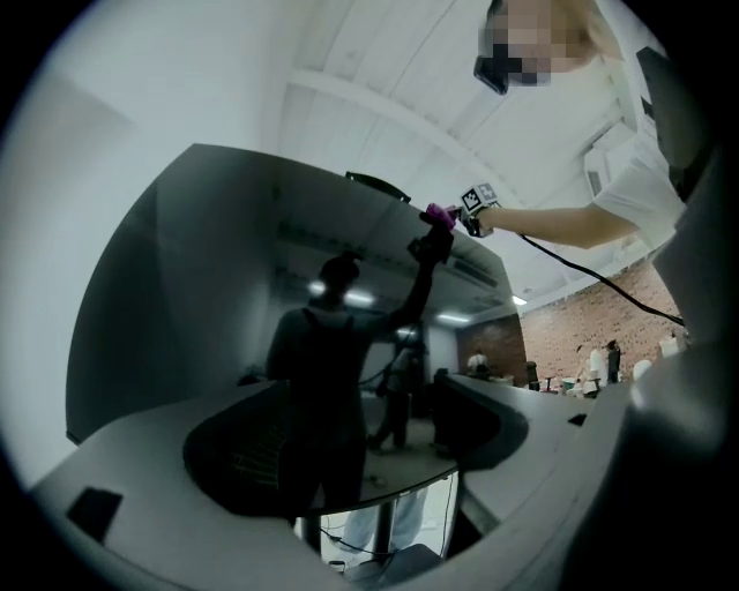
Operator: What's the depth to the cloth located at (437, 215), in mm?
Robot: 512mm
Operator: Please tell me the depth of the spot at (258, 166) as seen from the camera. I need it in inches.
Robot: 11.6in
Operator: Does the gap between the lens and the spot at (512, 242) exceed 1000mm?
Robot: Yes
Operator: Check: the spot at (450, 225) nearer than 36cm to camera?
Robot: No
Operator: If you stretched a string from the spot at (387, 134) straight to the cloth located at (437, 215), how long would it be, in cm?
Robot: 124.2cm
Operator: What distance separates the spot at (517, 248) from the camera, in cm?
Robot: 219.5cm
